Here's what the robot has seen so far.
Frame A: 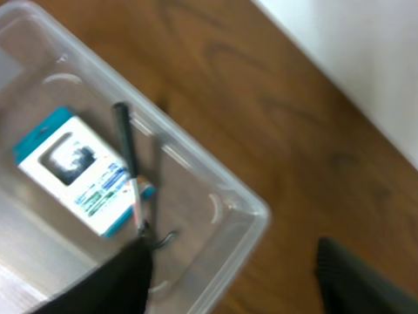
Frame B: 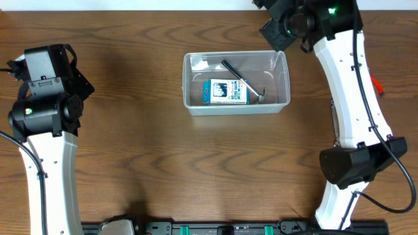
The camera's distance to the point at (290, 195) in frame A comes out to 40 cm.
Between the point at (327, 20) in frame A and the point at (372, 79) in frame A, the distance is 10 cm.
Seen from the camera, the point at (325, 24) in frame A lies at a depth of 35 cm.
